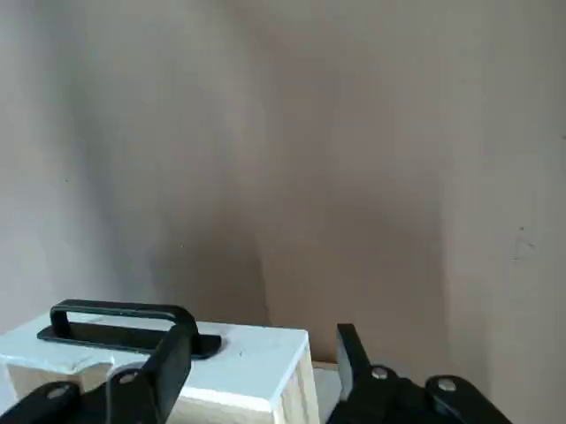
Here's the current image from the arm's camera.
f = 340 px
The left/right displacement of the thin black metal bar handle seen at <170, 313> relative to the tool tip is eighty-four millimetres left.
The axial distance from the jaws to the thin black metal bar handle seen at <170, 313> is one hundred seventeen millimetres.
